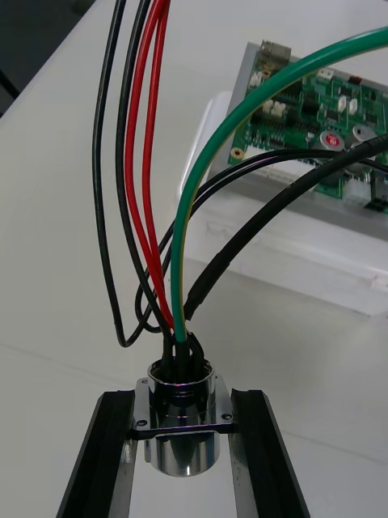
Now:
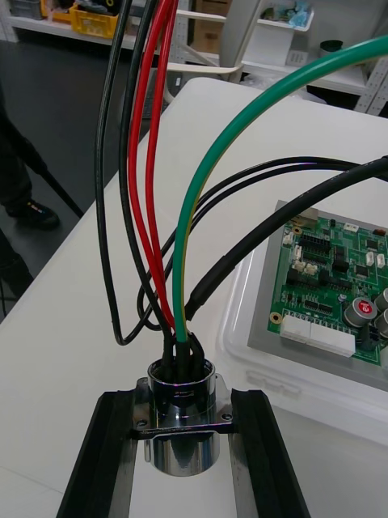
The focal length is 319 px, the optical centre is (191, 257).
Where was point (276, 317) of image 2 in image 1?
[237, 152]
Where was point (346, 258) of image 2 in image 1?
[317, 101]
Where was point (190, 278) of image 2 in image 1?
hidden
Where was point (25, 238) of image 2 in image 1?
out of view
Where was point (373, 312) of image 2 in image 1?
[340, 144]
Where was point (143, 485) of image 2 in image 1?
[102, 340]
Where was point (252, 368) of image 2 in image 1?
[212, 217]
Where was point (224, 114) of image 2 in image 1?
out of view
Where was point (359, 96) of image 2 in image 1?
out of view
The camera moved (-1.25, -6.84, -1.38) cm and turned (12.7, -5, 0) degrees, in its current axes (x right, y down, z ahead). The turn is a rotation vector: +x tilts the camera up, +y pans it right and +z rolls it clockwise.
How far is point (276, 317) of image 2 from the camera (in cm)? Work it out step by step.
Same point in image 1: (237, 152)
Lens distortion: small
Corrected for the turn = (237, 152) rotated by (-12.7, 5, 0) degrees = (263, 225)
Disparity in y = 225 − 317 = -92 px
Pixels from centre = 225 − 257 = -32 px
Depth = (focal length × move down − pixels from centre × move ahead) ÷ disparity = (319 × (-6.84) − (-32) × (-1.38)) ÷ (-92) = (-2181.96 − 44.16) ÷ (-92) = -2226.12 ÷ (-92) = 24.2 cm
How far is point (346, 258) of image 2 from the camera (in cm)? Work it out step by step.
Same point in image 1: (317, 101)
Lens distortion: small
Corrected for the turn = (317, 101) rotated by (-12.7, 5, 0) degrees = (339, 177)
Disparity in y = 177 − 258 = -81 px
Pixels from centre = 177 − 257 = -80 px
Depth = (focal length × move down − pixels from centre × move ahead) ÷ disparity = (319 × (-6.84) − (-80) × (-1.38)) ÷ (-81) = (-2181.96 − 110.4) ÷ (-81) = -2292.36 ÷ (-81) = 28.3 cm
